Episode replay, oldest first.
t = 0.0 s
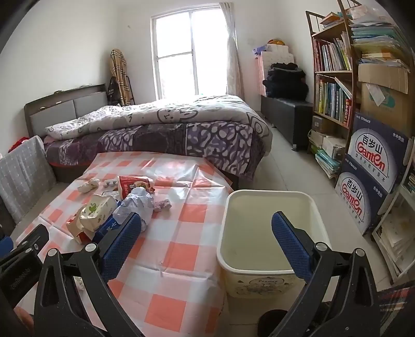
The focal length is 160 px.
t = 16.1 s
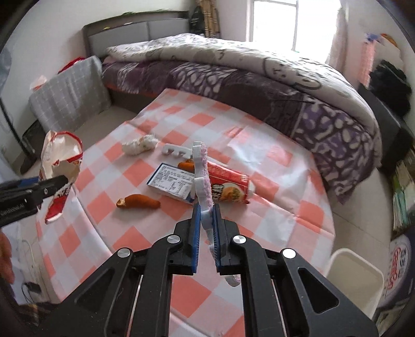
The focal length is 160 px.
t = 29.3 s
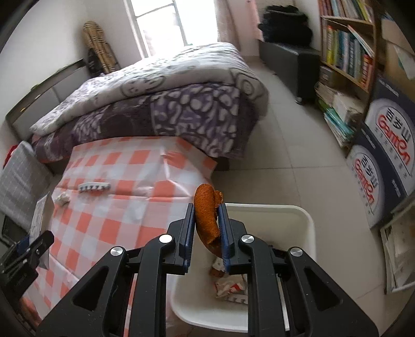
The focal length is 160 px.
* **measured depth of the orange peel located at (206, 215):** 103 mm
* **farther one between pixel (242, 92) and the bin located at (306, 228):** pixel (242, 92)
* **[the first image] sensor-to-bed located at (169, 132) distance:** 673 mm
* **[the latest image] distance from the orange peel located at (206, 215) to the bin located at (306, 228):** 235 mm
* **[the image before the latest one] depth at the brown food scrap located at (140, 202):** 260 mm
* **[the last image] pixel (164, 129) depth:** 502 mm
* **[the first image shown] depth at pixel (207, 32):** 1958 mm
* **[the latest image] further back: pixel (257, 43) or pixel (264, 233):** pixel (257, 43)
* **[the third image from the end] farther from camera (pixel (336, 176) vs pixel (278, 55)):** pixel (278, 55)
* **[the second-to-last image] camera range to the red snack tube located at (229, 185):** 247 mm
